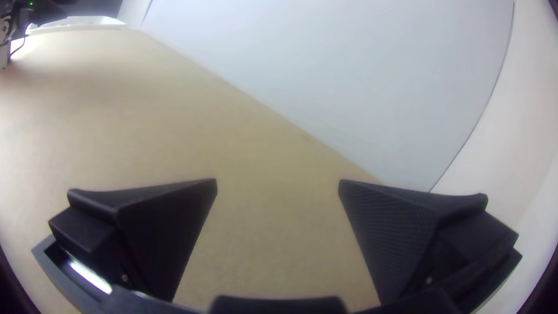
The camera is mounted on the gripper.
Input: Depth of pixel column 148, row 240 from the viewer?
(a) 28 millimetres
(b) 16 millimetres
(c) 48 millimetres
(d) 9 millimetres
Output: (c) 48 millimetres
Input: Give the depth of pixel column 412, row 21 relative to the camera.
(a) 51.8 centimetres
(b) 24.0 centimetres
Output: (a) 51.8 centimetres
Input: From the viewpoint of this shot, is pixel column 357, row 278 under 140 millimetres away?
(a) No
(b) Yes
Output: (a) No
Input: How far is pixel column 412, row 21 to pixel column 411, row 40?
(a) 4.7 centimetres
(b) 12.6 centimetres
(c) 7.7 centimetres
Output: (c) 7.7 centimetres
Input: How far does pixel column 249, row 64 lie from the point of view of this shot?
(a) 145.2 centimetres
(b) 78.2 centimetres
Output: (b) 78.2 centimetres
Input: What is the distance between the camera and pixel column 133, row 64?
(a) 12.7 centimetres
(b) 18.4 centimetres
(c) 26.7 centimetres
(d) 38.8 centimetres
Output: (d) 38.8 centimetres
